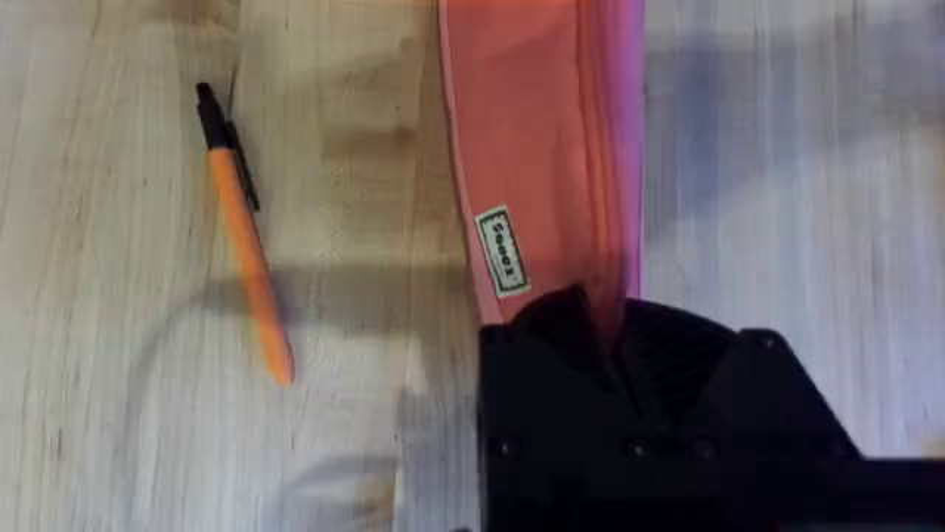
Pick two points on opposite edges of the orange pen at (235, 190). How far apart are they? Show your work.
True size: about 14.6 cm
Edges: (205, 83), (290, 383)
Apparent size = sqrt((290 - 205)^2 + (383 - 83)^2) = 312 px
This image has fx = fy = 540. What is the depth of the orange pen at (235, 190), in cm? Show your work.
Distance from the camera = focal length * true size / apparent size = 540 * 14.6 / 312 = 25.3 cm
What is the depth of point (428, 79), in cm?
27.3
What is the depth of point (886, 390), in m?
0.281
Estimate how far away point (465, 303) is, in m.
0.262
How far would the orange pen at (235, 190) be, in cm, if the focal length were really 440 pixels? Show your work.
Distance from the camera = focal length * true size / apparent size = 440 * 14.6 / 312 = 20.6 cm
